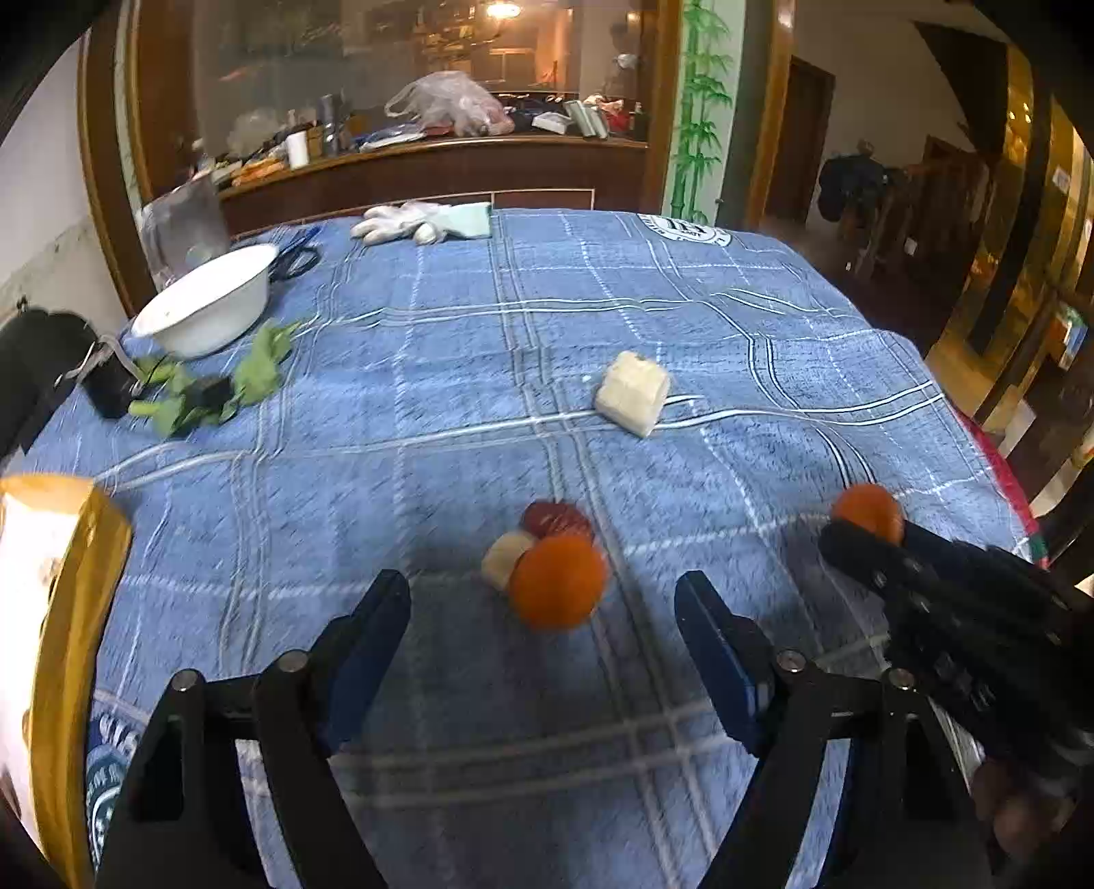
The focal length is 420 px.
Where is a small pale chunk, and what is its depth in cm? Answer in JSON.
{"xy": [504, 558], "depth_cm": 15.0}
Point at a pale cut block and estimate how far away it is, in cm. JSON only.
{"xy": [633, 392], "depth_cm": 19.7}
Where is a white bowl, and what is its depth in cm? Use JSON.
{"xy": [206, 312], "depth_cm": 22.6}
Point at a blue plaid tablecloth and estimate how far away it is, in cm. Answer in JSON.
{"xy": [445, 383], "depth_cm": 23.2}
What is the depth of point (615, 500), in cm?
18.6
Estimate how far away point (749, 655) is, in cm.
7.4
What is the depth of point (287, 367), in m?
0.244
